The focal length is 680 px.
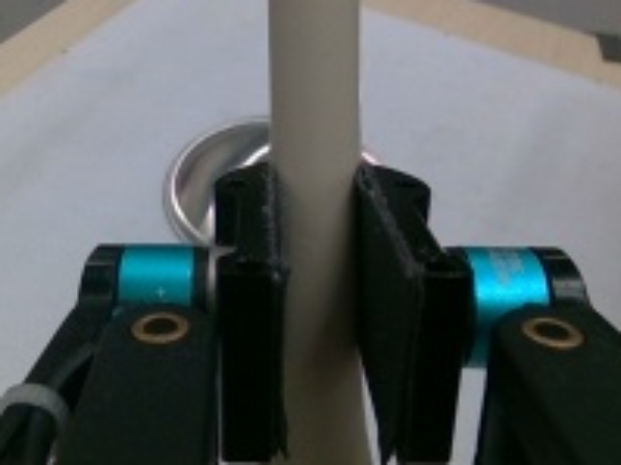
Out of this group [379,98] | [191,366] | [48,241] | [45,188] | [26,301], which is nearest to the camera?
[191,366]

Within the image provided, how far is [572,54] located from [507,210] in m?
0.241

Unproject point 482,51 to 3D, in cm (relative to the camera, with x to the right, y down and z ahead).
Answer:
(14.3, -15.3, 57.7)

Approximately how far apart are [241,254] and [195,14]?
0.543m

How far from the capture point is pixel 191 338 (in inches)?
2.67

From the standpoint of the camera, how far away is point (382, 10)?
628 mm

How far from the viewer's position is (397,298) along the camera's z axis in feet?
0.268

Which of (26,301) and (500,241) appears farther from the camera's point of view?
(500,241)

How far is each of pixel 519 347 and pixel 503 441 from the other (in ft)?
0.038

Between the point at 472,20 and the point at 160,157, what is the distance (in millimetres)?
345

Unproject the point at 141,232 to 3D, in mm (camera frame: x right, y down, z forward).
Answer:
(-104, 0, 409)

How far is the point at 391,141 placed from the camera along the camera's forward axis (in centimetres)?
48.6

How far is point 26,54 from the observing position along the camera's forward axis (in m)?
0.537

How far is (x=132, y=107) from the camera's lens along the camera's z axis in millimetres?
484

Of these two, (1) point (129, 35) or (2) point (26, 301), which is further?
(1) point (129, 35)

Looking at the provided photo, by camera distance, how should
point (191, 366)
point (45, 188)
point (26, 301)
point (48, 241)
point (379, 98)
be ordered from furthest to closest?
point (379, 98)
point (45, 188)
point (48, 241)
point (26, 301)
point (191, 366)

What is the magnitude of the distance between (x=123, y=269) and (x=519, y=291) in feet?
0.151

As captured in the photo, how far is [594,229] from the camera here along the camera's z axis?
1.474 feet

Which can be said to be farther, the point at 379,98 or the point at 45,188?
the point at 379,98

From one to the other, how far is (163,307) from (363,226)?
0.035 m

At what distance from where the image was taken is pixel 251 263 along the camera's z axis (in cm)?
7.6

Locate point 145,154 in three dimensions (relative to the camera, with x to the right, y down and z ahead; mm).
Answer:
(-113, -53, 452)

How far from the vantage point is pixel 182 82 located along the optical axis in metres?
0.510
